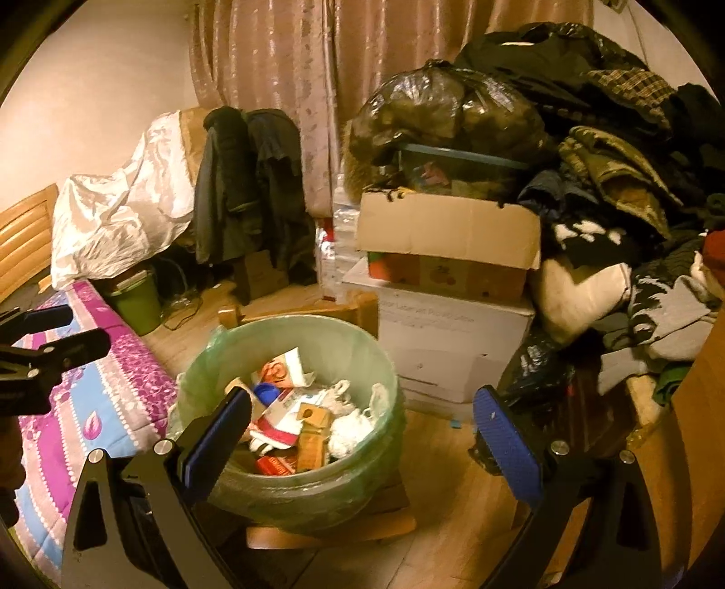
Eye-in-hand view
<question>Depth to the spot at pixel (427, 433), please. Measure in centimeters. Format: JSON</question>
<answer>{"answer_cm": 80.2}</answer>
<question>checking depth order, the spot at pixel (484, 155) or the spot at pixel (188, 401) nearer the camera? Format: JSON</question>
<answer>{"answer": "spot at pixel (188, 401)"}</answer>
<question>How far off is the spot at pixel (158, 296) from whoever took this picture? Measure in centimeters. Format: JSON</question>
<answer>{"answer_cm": 128.9}</answer>
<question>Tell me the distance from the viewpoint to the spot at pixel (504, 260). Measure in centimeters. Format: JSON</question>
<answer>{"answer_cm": 48.8}</answer>
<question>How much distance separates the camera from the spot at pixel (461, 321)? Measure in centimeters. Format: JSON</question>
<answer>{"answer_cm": 64.8}</answer>
